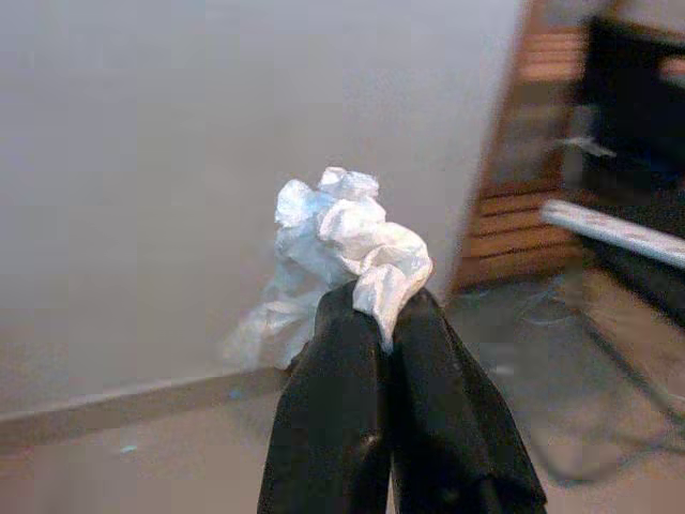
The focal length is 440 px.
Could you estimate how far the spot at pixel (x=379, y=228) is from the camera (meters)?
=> 0.094 m
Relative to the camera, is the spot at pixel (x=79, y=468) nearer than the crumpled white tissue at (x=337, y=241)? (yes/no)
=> No
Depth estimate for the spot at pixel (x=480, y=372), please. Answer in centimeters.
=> 7.1 cm
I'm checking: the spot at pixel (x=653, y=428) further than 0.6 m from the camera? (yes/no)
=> Yes
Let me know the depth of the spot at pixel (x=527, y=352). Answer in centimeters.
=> 93.4 cm
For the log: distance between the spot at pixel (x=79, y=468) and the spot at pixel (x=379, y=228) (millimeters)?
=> 1012 mm
